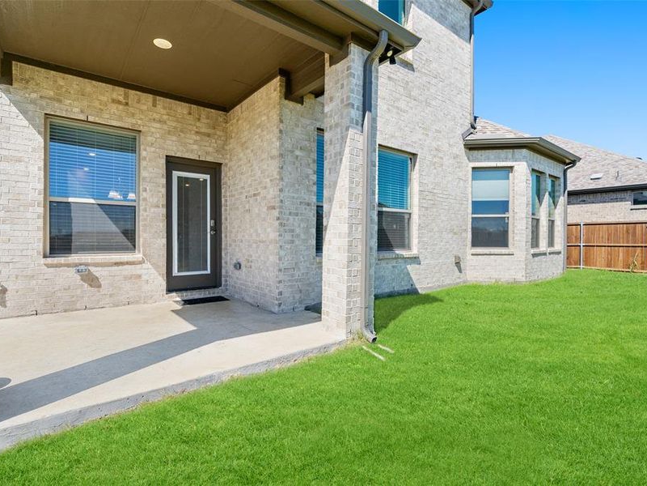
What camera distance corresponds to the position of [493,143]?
27.2ft

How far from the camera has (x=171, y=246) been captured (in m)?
5.72

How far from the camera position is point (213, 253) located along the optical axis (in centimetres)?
623

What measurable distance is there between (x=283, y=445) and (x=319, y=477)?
34cm

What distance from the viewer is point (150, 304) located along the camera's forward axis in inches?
212

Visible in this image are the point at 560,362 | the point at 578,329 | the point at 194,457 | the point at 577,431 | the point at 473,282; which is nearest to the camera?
the point at 194,457

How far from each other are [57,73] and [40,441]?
4845 millimetres

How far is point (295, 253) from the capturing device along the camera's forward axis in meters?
5.31

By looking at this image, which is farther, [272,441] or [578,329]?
[578,329]

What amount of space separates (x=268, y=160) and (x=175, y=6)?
2225 mm

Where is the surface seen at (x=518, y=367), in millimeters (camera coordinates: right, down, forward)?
(1899, 1212, 3388)

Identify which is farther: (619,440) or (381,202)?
(381,202)

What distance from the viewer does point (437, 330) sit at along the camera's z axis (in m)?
4.55

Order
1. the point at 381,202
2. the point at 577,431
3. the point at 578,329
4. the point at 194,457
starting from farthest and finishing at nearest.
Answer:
the point at 381,202, the point at 578,329, the point at 577,431, the point at 194,457

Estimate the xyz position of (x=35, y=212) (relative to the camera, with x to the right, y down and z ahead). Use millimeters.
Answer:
(-3870, -410, 4560)

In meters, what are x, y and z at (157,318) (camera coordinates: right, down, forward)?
(-2.23, 1.01, 4.57)

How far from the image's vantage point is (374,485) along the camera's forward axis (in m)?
1.82

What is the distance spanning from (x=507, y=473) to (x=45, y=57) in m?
6.48

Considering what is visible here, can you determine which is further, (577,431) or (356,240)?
(356,240)

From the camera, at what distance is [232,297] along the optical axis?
6.08 m

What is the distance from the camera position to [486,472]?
6.33 feet

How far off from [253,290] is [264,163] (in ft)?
6.72

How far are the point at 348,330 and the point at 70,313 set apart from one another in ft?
12.8
